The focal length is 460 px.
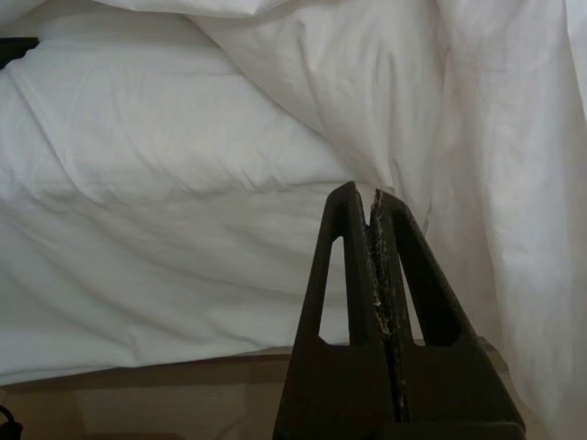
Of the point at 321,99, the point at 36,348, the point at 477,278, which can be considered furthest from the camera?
the point at 36,348

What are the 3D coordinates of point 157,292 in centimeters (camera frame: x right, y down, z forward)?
(-12.3, 6.7, 43.6)

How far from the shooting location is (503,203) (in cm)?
19.5

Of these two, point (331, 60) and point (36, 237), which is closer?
point (331, 60)

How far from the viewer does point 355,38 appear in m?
0.283

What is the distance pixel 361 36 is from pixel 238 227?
0.168m

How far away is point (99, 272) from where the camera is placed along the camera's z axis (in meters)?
0.417

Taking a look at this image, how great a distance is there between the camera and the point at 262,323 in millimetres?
461

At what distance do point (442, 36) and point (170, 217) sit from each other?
0.232 metres

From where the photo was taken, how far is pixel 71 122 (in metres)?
0.352

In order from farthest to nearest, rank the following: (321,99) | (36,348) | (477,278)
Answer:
(36,348) > (321,99) > (477,278)

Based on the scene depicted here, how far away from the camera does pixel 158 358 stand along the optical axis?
482mm

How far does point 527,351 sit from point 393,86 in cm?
16.4

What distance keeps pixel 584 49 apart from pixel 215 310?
37.5 centimetres

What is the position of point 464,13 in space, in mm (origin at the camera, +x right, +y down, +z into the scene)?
(82, -99, 215)

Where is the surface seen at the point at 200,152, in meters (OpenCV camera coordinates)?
(-0.065, -0.048, 0.338)

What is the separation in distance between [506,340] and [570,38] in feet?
0.451

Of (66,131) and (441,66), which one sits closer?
(441,66)

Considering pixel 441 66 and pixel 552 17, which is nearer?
pixel 552 17

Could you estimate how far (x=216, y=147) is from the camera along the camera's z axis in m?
0.337

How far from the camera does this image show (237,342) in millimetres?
471

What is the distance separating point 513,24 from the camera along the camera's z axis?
0.639 ft

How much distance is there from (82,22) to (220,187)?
192mm
